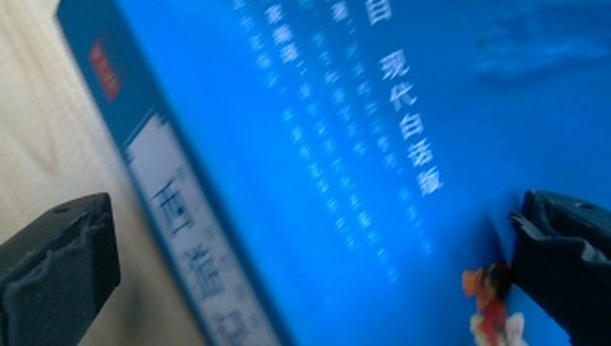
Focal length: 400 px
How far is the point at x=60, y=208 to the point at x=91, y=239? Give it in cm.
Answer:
0.9 cm.
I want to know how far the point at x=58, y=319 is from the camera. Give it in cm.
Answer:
6.4 cm.
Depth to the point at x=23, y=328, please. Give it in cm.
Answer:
5.4 cm.
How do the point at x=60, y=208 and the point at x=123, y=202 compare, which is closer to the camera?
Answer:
The point at x=60, y=208.
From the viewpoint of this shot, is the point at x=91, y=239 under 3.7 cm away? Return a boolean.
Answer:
False
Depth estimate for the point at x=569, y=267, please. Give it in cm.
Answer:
7.5 cm.
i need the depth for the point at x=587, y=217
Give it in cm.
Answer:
7.9 cm.
